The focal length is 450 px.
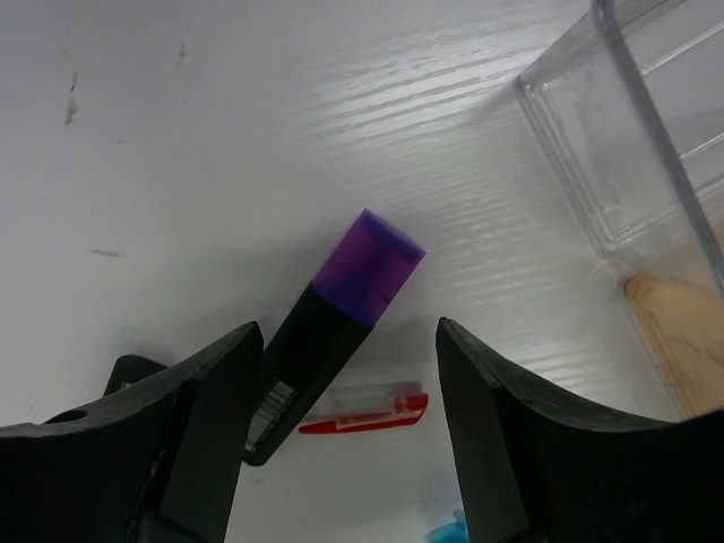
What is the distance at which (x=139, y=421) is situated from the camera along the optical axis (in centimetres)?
7.2

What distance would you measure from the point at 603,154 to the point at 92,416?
15.7 centimetres

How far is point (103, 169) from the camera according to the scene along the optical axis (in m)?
0.162

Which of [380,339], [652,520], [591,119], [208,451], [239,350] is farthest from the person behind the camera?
[380,339]

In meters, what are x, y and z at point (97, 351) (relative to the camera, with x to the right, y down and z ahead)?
(-0.104, 0.030, 0.174)

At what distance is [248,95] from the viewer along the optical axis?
0.156 meters

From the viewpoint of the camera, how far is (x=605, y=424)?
6.4 centimetres

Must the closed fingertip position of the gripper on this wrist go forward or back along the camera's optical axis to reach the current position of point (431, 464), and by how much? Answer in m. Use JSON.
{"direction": "forward", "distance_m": 0.030}

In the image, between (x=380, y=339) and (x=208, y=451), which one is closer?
(x=208, y=451)

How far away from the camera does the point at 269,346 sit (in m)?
0.162

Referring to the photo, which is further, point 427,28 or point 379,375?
point 379,375

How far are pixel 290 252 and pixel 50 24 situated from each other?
0.374 feet

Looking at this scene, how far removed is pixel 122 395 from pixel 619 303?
0.163 metres

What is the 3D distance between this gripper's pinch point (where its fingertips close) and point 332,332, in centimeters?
0.8

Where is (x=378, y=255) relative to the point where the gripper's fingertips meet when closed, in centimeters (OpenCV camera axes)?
(1.0, -2.6, 0.0)

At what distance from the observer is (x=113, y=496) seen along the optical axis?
0.063 meters

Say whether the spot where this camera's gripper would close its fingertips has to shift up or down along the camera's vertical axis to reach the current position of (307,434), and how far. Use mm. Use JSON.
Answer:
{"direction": "down", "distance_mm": 45}

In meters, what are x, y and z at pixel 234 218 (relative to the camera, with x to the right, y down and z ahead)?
(-0.047, -0.020, 0.164)

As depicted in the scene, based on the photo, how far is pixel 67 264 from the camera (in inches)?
6.61

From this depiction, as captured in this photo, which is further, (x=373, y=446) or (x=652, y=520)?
(x=373, y=446)

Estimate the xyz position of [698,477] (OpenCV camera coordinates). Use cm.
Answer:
(2.8, 1.7, 3.7)

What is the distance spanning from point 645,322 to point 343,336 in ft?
0.358

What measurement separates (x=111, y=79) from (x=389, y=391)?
0.152m

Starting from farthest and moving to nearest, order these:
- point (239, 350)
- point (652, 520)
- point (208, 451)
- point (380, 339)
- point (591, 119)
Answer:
point (380, 339), point (591, 119), point (239, 350), point (208, 451), point (652, 520)

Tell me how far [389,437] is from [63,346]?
5.24 inches

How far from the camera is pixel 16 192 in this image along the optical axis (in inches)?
6.45

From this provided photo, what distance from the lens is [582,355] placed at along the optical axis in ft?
0.557
